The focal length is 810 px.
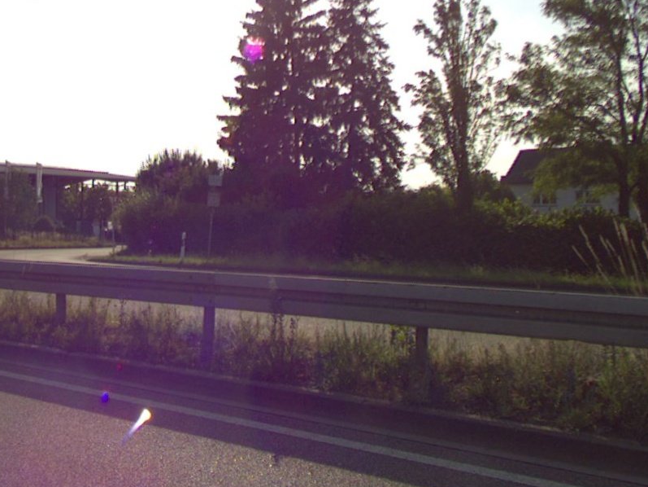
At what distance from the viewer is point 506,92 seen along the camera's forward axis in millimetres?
28746

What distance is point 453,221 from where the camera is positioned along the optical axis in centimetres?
3137

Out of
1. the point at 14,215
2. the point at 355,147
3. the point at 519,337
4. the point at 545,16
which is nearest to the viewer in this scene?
the point at 519,337

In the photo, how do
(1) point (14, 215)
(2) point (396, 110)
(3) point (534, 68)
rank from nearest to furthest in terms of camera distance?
(3) point (534, 68) < (2) point (396, 110) < (1) point (14, 215)

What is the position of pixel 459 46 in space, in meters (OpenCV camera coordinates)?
(5.01, -7.27, 32.25)

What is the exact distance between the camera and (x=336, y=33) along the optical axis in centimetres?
4635

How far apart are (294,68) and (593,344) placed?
4013cm

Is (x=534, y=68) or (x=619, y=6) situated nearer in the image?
(x=619, y=6)

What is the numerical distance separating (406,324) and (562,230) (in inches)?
941

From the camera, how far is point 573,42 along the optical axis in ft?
92.9

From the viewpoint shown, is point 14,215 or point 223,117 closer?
point 223,117

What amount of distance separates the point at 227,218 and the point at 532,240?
523 inches

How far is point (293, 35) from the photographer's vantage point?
4486cm

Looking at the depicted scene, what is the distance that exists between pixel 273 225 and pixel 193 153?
14.4 meters

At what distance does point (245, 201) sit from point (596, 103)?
16.6 metres

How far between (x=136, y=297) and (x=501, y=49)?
26.7 metres

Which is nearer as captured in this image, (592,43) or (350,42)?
(592,43)

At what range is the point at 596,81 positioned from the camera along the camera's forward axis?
29894 mm

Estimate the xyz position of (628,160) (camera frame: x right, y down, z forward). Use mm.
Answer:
(9577, -2665, 28866)

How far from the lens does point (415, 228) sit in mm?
31795

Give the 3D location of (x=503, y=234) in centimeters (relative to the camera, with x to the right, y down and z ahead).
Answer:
(602, -32, 3015)

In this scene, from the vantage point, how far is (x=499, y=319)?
588cm

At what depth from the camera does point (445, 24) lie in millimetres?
31327
